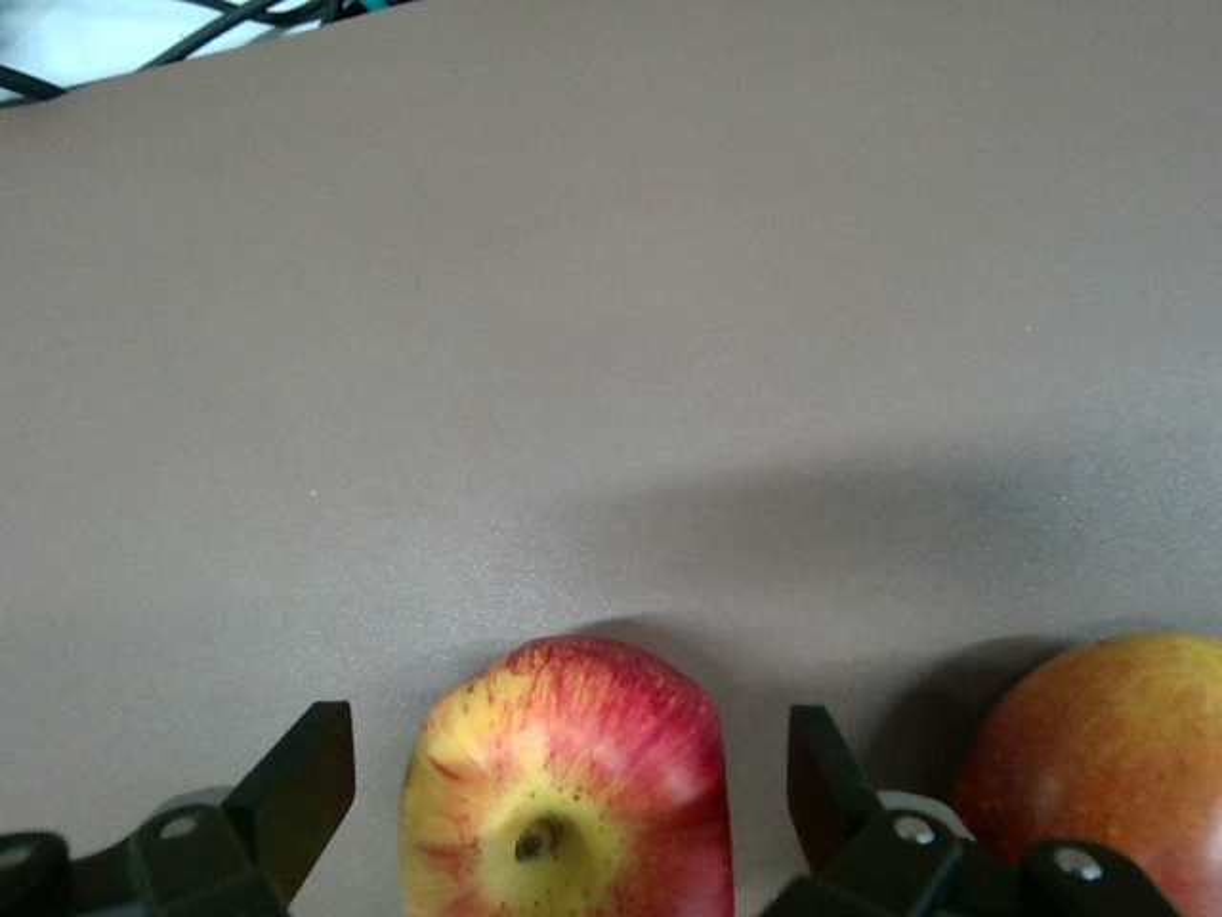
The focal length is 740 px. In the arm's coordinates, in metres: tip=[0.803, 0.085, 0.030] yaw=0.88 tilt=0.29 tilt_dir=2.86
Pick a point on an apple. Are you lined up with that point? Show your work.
Apple: at (568, 784)
Spot straight below the gripper: (570, 746)
Gap right in the image ≈ 0.006 m
Gap up in the image ≈ -0.001 m
Image right, in the arm's axes = (cos(yaw), sin(yaw)) = (cos(0.88), sin(0.88)) = (0.637, 0.771)
Image up, in the arm's axes = (-sin(yaw), cos(yaw)) = (-0.771, 0.637)
Move = gap right × image right + gap up × image up = 0.006 × (0.637, 0.771) + (-0.001) × (-0.771, 0.637) = (0.005, 0.004) m
New position = tip + move = (0.803, 0.085) + (0.005, 0.004) = (0.808, 0.089) m
Distance to move = √(0.005² + 0.004²) = 0.006 m
Lined up (within 0.02 m)? 0.006 < 0.02, so yes
